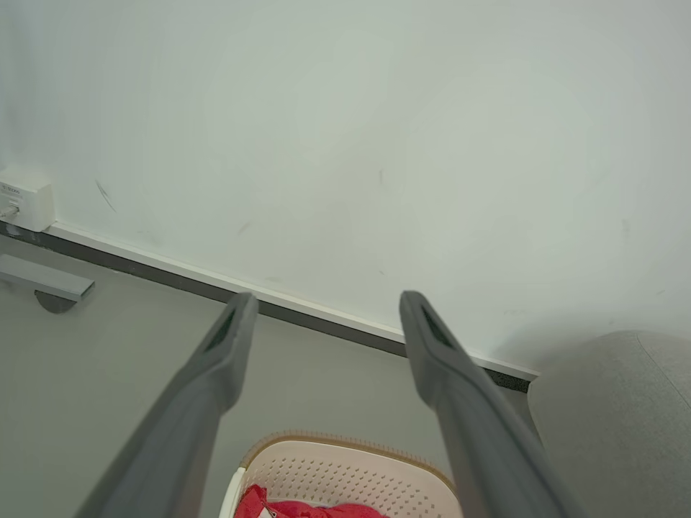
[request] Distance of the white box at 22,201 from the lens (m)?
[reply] 0.590 meters
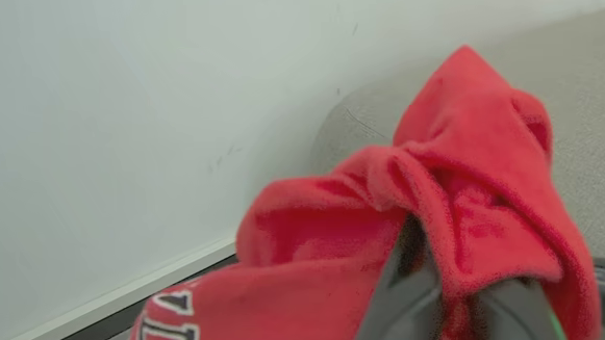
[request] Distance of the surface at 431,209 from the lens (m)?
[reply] 0.086 meters
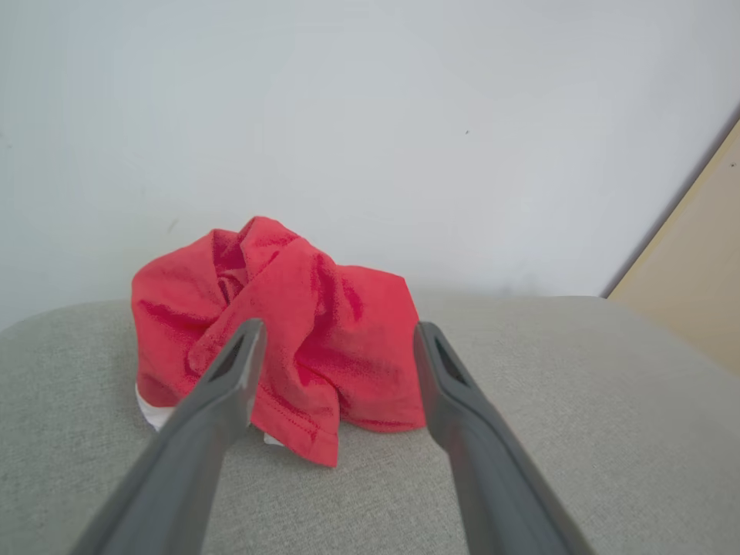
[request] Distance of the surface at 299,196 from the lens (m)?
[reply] 0.465 meters
